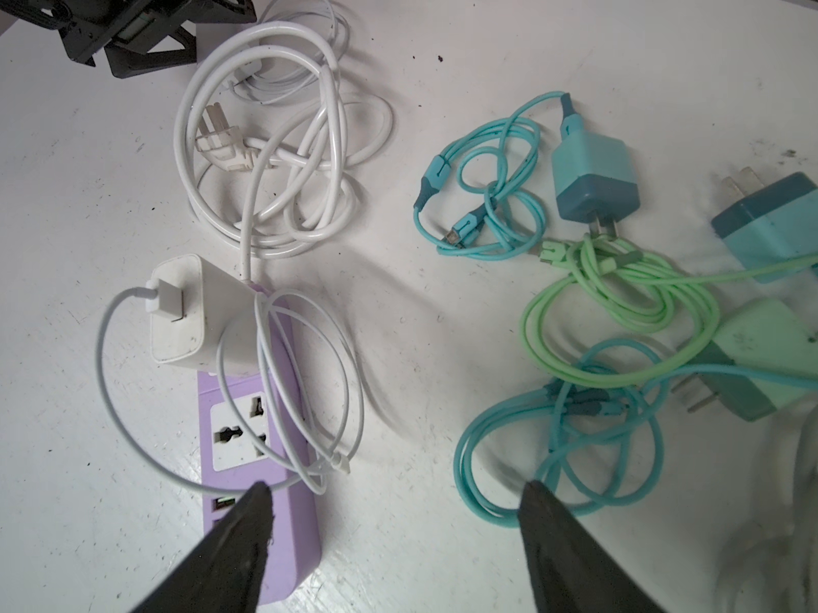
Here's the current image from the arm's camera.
Operator: If the purple power strip were perfectly sharp in this shot, would any blur on the white plug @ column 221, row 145 come from it being behind the focus or in front of the focus?
Robot: behind the focus
Operator: When adding a border on one side to centre the white plug, which side gets the border, left or right?
Robot: left
Operator: Looking at a transparency of this image from the side where it reads correctly, is the white plug to the right or left?
Robot: left
